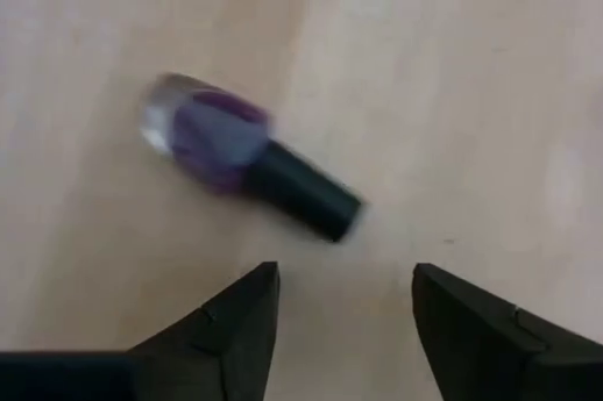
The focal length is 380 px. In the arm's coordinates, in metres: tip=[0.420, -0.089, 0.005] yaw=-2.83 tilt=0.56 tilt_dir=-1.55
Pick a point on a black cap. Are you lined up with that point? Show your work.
Black cap: pixel (305, 197)
Where the gripper would land: (341, 274)
Error right in the picture ~ -0.014 m
Error up in the picture ~ 0.019 m
Picture right, in the arm's axes = (cos(yaw), sin(yaw)) = (cos(-2.83), sin(-2.83)) = (-0.952, -0.307)
Picture up, in the arm's axes = (-sin(yaw), cos(yaw)) = (0.307, -0.952)
Move = error right * picture right + error up * picture up = -0.014 * (-0.952, -0.307) + 0.019 * (0.307, -0.952) = (0.019, -0.014) m
Goal = tip + move = (0.420, -0.089) + (0.019, -0.014) = (0.439, -0.103) m
Length of the move = sqrt(0.019**2 + (-0.014)**2) = 0.024 m
Lined up (within 0.02 m)? 0.024 >= 0.02, so no
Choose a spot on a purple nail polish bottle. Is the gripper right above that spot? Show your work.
Purple nail polish bottle: pixel (212, 140)
Where the gripper would land: (341, 274)
Error right in the picture ~ -0.038 m
Error up in the picture ~ 0.032 m
Picture right, in the arm's axes = (cos(yaw), sin(yaw)) = (cos(-2.83), sin(-2.83)) = (-0.952, -0.307)
Picture up, in the arm's axes = (-sin(yaw), cos(yaw)) = (0.307, -0.952)
Move = error right * picture right + error up * picture up = -0.038 * (-0.952, -0.307) + 0.032 * (0.307, -0.952) = (0.046, -0.019) m
Goal = tip + move = (0.420, -0.089) + (0.046, -0.019) = (0.466, -0.108) m
Length of the move = sqrt(0.046**2 + (-0.019)**2) = 0.050 m
Lined up (within 0.02 m)? 0.050 >= 0.02, so no
